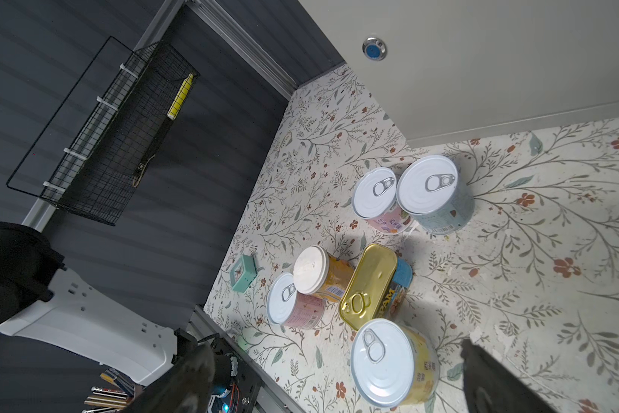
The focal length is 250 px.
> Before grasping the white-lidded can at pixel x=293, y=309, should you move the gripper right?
no
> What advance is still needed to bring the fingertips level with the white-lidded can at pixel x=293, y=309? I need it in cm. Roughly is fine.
21
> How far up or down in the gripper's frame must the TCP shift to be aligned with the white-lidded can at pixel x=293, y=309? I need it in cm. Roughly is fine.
19 down
